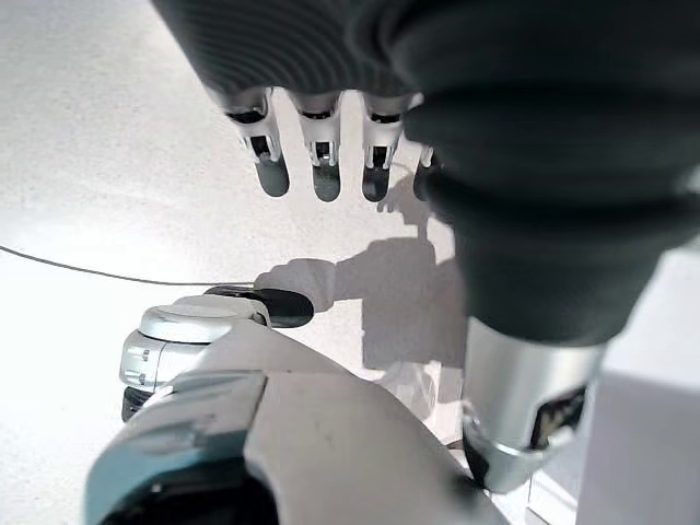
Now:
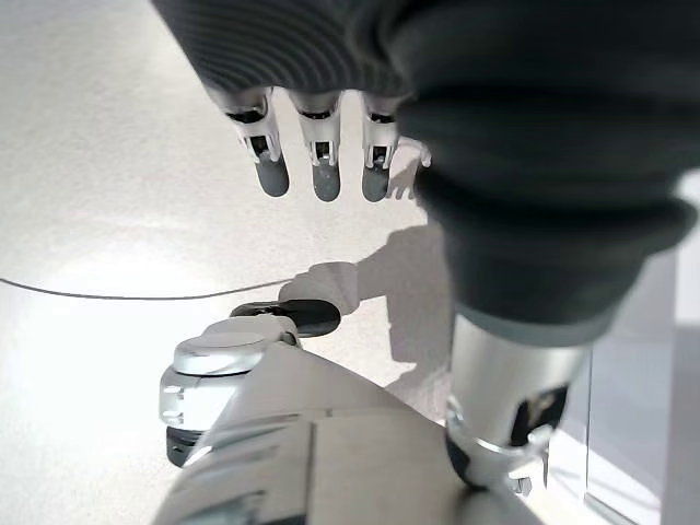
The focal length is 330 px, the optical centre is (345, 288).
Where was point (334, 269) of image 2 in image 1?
[313, 265]
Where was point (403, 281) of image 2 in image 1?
[379, 284]
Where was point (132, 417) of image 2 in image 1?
[87, 387]
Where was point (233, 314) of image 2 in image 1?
[207, 293]
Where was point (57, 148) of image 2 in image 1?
[45, 105]
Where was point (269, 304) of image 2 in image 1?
[244, 290]
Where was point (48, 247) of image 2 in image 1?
[22, 204]
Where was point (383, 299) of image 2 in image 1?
[358, 301]
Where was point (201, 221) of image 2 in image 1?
[185, 198]
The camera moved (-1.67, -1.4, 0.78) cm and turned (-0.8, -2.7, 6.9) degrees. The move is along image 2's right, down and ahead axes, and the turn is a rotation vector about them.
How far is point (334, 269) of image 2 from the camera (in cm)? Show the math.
In image 1: (313, 265)
Lens distortion: small
Corrected for the turn = (313, 265) rotated by (0.8, 2.7, -6.9) degrees = (326, 264)
Shift in x = 326 - 334 = -8 px, too small to triangulate
Depth ≈ 67.0 cm
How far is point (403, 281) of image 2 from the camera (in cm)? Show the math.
In image 1: (379, 284)
Lens distortion: small
Corrected for the turn = (379, 284) rotated by (0.8, 2.7, -6.9) degrees = (394, 274)
Shift in x = 394 - 403 = -9 px, too small to triangulate
Depth ≈ 70.1 cm
